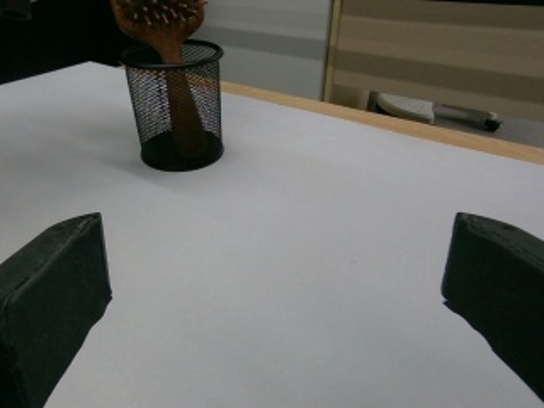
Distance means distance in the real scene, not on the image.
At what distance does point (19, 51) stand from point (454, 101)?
1.362 meters

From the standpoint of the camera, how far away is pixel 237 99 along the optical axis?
19.93 inches

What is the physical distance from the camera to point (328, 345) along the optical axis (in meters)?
0.198

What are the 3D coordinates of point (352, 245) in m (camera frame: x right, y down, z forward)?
(0.056, 0.029, 0.265)

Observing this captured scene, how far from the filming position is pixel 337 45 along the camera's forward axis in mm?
1458

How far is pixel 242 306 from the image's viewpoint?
0.216m

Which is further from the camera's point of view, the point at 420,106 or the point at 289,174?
the point at 420,106

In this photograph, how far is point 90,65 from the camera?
63.2 cm

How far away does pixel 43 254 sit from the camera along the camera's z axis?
67 mm

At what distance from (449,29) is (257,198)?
1.240 meters

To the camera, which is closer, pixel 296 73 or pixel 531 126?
pixel 296 73

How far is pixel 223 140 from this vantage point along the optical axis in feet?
1.303

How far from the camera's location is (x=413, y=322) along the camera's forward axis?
214 mm

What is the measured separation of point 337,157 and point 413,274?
6.29 inches

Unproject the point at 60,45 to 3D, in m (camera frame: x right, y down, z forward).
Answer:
(-0.585, -0.440, 0.970)

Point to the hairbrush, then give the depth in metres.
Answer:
[160, 21], 0.315 metres

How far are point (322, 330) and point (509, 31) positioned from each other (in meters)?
1.322

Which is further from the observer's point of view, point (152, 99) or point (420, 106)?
point (420, 106)

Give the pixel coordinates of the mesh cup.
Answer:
(172, 109)
